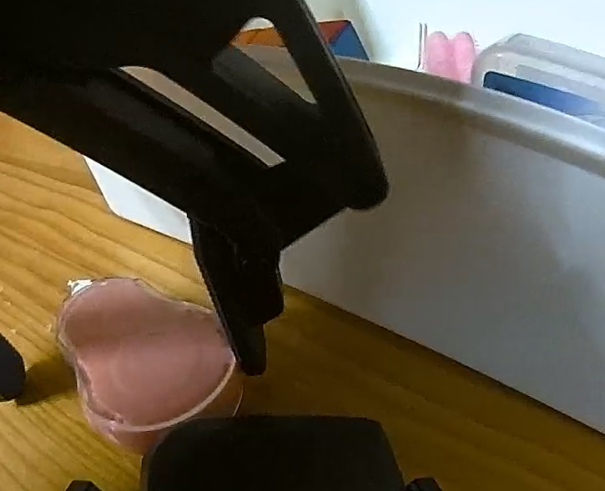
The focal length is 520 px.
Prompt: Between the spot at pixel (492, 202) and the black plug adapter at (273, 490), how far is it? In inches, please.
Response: 3.0 inches.

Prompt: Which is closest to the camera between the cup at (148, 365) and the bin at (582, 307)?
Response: The bin.

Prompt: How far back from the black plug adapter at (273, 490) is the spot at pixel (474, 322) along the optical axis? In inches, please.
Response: 1.3 inches.

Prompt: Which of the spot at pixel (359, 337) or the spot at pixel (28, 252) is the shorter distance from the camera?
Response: The spot at pixel (359, 337).

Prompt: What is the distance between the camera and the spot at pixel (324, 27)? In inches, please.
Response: 6.0 inches.

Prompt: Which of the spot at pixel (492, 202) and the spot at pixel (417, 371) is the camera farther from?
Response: The spot at pixel (417, 371).

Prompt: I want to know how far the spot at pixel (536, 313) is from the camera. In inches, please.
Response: 4.5 inches.

